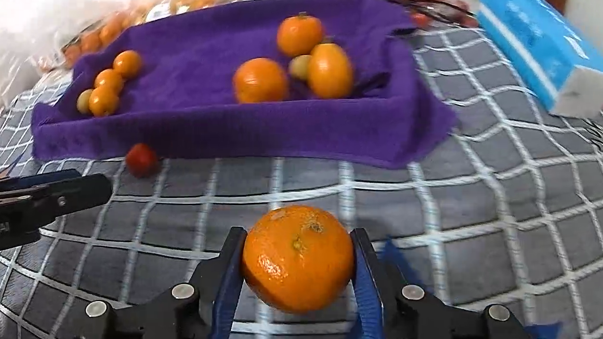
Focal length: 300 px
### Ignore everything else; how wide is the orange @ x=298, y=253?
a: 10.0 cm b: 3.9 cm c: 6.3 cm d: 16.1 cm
b: 3.9 cm

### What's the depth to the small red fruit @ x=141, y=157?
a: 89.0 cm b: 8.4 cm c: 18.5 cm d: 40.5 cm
c: 18.5 cm

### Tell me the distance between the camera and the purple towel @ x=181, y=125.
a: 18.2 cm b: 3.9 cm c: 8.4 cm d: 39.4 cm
a: 18.2 cm

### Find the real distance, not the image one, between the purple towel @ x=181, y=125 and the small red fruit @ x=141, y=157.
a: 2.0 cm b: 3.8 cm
b: 3.8 cm

